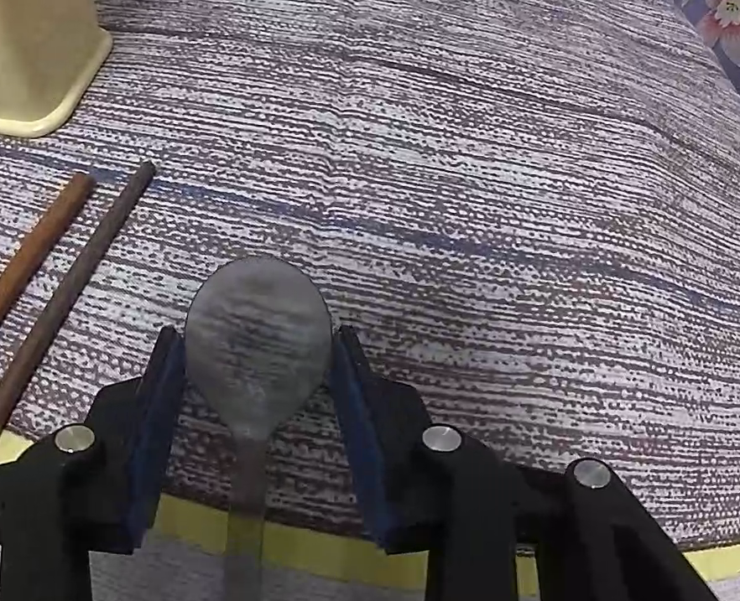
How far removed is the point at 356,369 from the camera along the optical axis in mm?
104

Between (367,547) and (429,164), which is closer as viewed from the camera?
(367,547)

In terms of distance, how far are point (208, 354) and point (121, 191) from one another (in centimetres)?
6.8

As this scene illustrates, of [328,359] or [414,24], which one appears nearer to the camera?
[328,359]

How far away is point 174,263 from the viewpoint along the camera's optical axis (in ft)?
0.44

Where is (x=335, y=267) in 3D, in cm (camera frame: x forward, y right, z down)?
(14.4, -1.0, -0.9)

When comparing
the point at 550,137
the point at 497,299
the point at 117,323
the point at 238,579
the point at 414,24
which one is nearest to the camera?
the point at 238,579

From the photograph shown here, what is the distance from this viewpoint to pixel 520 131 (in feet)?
0.59

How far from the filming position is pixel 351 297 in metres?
0.14

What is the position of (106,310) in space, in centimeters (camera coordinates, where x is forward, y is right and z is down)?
(12.6, -7.0, 0.4)

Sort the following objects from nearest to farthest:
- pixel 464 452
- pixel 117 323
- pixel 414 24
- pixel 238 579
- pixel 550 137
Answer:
pixel 464 452 → pixel 238 579 → pixel 117 323 → pixel 550 137 → pixel 414 24

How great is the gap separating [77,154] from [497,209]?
139 millimetres

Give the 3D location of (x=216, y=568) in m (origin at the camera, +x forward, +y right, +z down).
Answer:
(0.104, -0.031, 0.064)

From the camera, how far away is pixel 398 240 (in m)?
0.15

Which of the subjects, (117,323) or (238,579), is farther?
(117,323)

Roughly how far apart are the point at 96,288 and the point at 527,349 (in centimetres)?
12.1

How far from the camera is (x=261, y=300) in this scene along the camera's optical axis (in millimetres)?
115

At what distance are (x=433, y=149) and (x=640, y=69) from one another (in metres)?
0.14

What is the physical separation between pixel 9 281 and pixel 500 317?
13.9cm

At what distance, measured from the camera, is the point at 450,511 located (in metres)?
0.07

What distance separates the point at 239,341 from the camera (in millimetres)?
113

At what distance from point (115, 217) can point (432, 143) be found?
10.7cm

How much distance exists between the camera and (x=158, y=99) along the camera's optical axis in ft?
0.53
